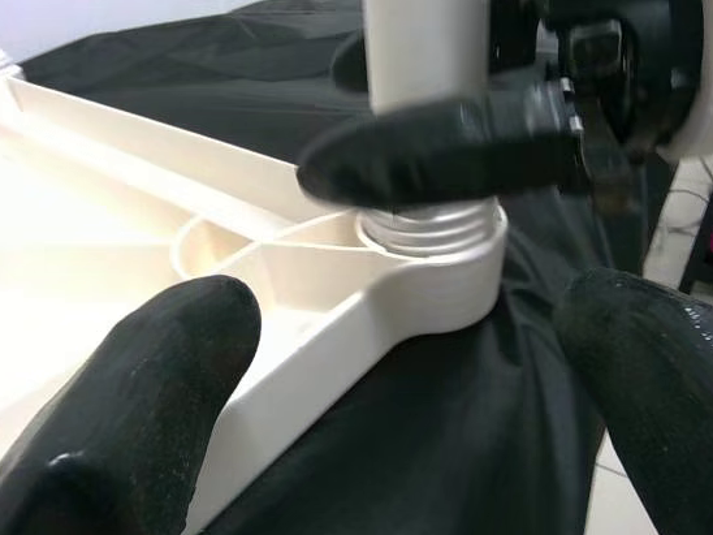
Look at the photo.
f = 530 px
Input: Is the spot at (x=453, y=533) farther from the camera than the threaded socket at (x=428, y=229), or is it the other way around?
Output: The threaded socket at (x=428, y=229).
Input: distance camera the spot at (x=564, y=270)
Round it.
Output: 23 cm.
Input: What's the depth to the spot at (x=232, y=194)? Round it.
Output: 27 cm.
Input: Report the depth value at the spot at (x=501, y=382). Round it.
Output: 18 cm.
